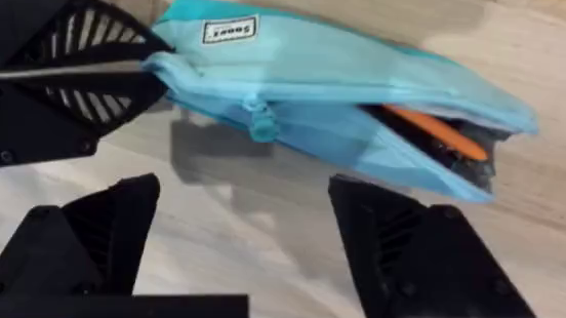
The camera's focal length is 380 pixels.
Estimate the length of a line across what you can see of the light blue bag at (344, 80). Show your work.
Actual span: about 7.5 cm
Endpoints: (321, 159), (358, 33)
Apparent span = sqrt((358 - 321)^2 + (159 - 33)^2) = 131 px
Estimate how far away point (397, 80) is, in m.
0.18
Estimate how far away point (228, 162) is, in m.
0.30
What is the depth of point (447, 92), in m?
0.18
